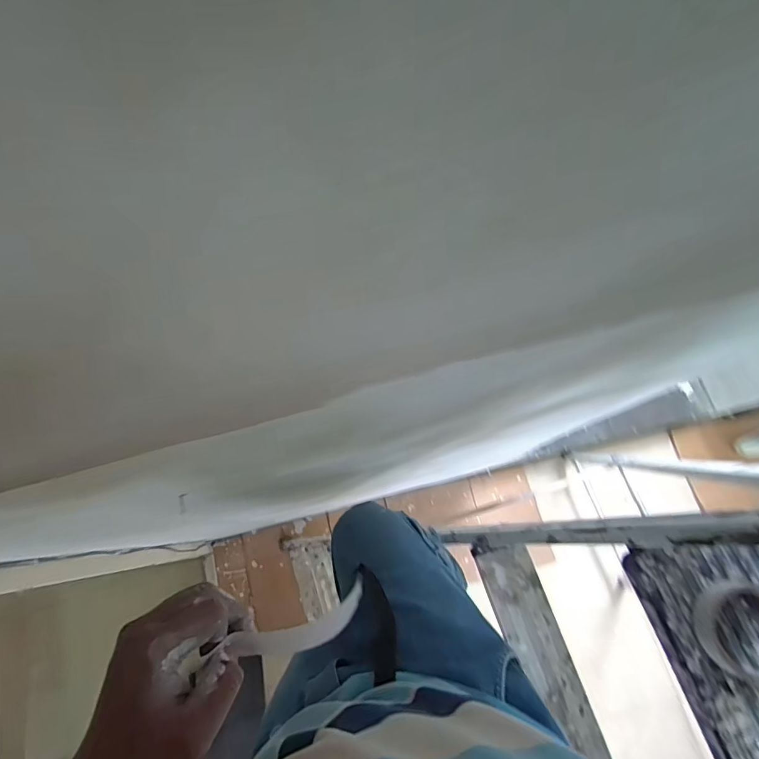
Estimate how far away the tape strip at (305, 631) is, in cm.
34.3
